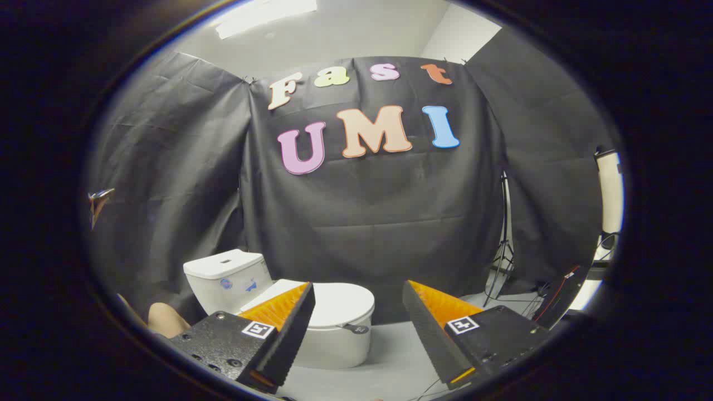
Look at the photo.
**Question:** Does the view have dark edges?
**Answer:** Yes, dark around the edges

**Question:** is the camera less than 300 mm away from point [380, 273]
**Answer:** no

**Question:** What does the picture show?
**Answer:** A fisheye view of a gripper in front of a white toilet, with black cloth behind it and colourful letters spelling "Fast UMI".

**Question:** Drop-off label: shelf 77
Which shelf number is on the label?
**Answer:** Shelf 77

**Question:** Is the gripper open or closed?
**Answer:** Open

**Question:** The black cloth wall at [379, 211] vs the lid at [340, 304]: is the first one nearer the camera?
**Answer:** no

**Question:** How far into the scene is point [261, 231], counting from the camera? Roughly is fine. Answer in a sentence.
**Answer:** Point [261, 231] has a depth from the camera of 860 mm.

